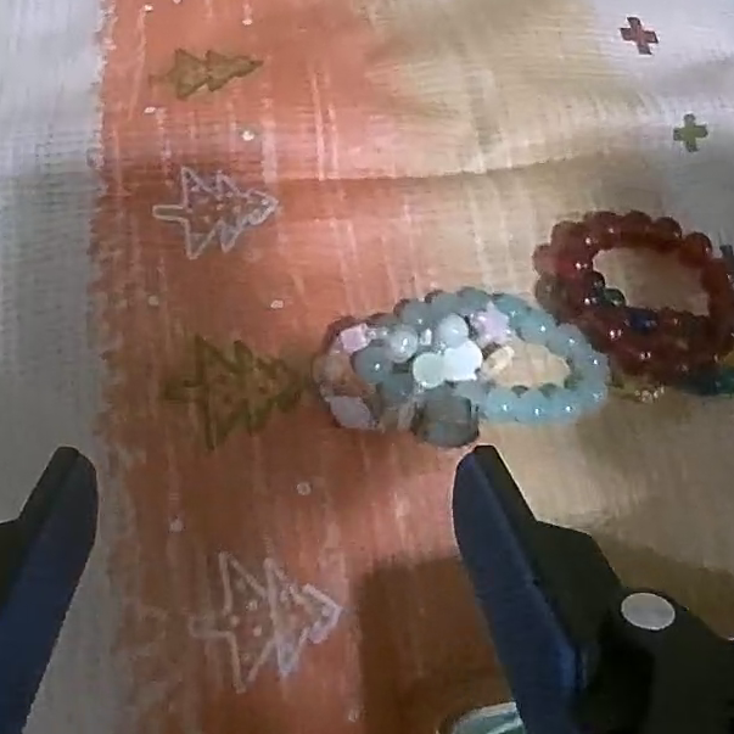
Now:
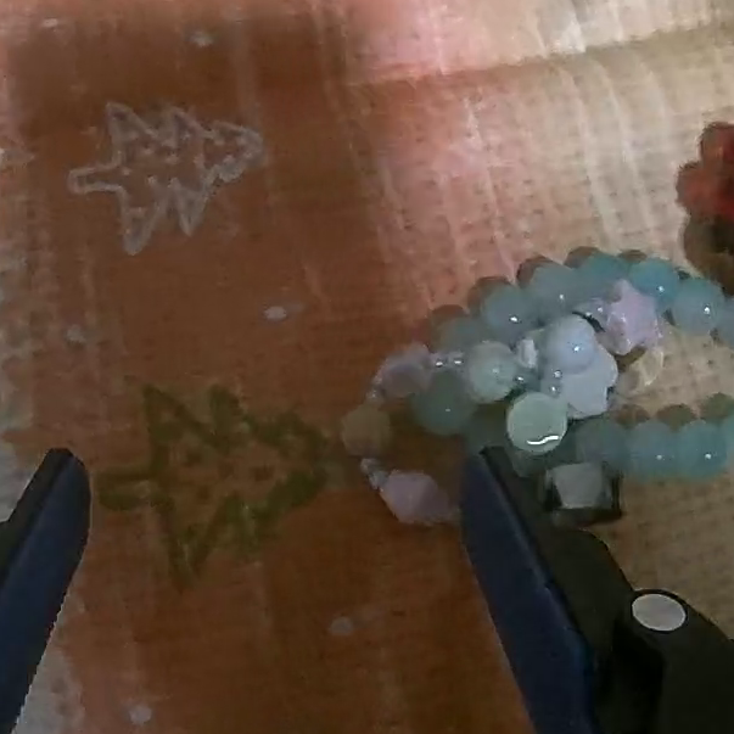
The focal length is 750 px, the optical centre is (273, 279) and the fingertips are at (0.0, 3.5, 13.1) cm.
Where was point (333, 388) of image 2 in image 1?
[307, 347]
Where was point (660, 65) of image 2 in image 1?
[531, 184]
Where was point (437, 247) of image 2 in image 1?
[377, 278]
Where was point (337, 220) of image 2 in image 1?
[318, 256]
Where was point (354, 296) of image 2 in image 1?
[324, 300]
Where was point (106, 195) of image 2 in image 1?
[176, 223]
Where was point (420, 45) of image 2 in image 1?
[380, 157]
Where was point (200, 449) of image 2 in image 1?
[226, 373]
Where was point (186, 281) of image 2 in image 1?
[223, 278]
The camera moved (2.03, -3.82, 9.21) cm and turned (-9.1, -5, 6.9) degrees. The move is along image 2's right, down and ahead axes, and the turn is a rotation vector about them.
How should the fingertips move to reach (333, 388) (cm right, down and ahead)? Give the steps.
In image 1: (307, 347)
Lens distortion: small
Without the rotation = (307, 347) rotated by (9.1, 5, -6.9) degrees = (374, 219)
Parallax in y = 219 - 388 = -169 px
Pixels from centre = 219 - 279 = -60 px
Depth = (focal length · move down - pixels from centre · move ahead) / parallax = (750 · (-3.82) - (-60) · 9.21) / (-169) = (-2865 - (-552.6)) / (-169) = -2312.4 / (-169) = 13.7 cm
Right of the camera = (x - centre x) · depth / focal length = (333 - 273) · 13.7 / 750 = 1.1 cm
Down from the camera = (y - centre y) · depth / focal length = (388 - 279) · 13.7 / 750 = 2.0 cm
From the fingertips = (right, down, depth) - fingertips = (1.1, 2.0, 13.7) - (0.0, 3.5, 13.1) = (1.1, -1.5, 0.6) cm
Would closing now pinch that exact spot? maybe
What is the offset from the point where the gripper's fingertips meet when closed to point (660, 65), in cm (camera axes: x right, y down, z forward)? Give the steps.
In image 1: (531, 184)
Lens distortion: too large to triangulate
Depth by eye ≈ 14.8 cm
Right of the camera ≈ 8.7 cm
Down from the camera ≈ -4.8 cm
From the fingertips = (right, down, depth) - fingertips = (8.7, -4.8, 14.8) - (0.0, 3.5, 13.1) = (8.7, -8.3, 1.7) cm
Would closing now pinch that exact spot? no
